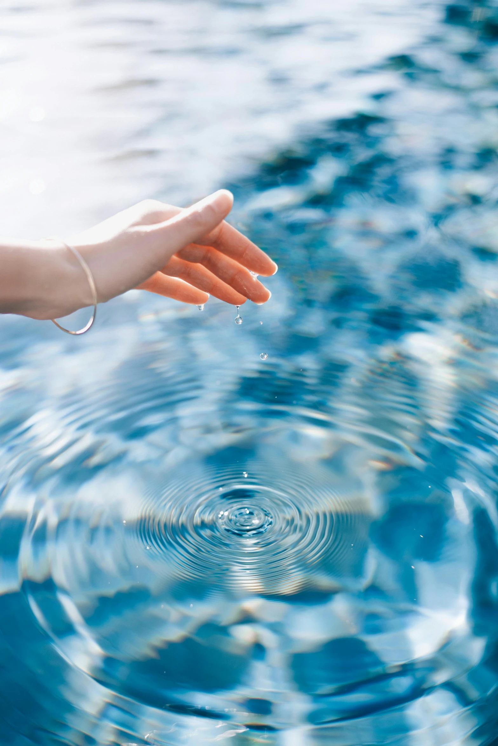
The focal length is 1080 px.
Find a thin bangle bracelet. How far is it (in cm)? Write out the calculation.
Location: (89, 282)
Opposite edges: (73, 246), (84, 332)
Span in pixels = sqrt((84 - 73)^2 + (332 - 246)^2) = 87 px
Actual span: about 6.3 cm
Depth = focal length * actual span / span in pixels = 1080 * 6.3 / 87 = 78.2 cm
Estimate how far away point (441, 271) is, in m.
1.113
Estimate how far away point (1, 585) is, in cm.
77.9
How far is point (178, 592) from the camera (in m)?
0.785
